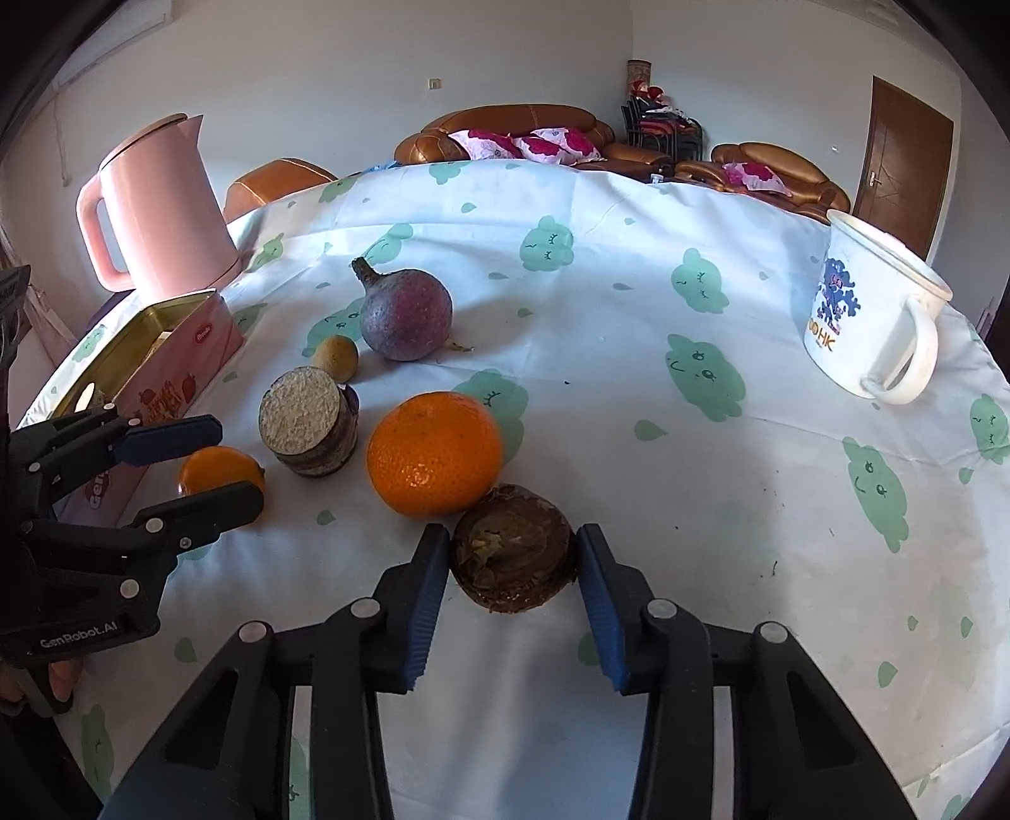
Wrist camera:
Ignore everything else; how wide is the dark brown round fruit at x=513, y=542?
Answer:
0.037 metres
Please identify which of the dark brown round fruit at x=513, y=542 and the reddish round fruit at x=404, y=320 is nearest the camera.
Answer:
the dark brown round fruit
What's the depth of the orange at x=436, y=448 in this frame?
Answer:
0.119 metres
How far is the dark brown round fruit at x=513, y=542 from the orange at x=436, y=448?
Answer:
0.038 metres
